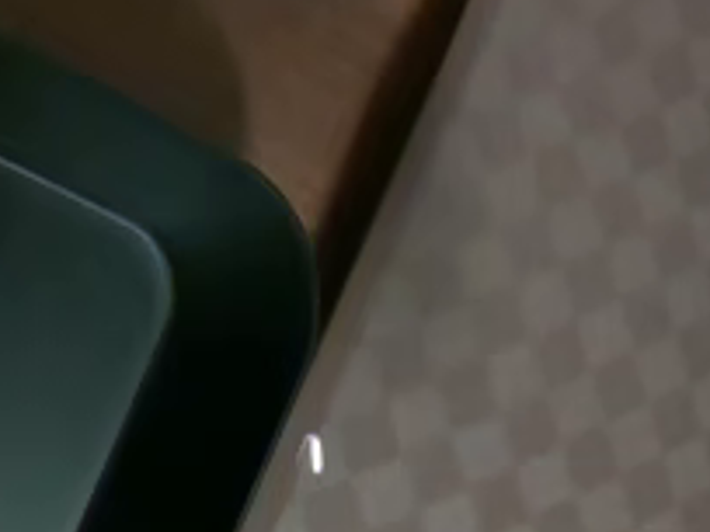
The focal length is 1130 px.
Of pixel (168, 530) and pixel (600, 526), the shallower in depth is pixel (168, 530).
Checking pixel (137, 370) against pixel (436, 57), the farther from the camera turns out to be pixel (436, 57).
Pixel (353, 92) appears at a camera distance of 9.4 inches.
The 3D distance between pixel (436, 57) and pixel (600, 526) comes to 4.3 inches.
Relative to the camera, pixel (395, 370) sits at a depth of 9.5 inches.
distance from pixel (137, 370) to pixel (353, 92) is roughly 2.9 inches
